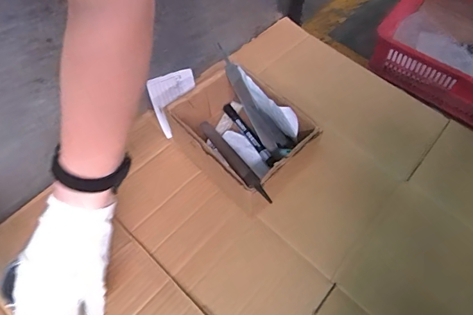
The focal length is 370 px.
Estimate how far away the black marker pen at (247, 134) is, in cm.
62.1
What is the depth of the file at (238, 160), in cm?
55.9
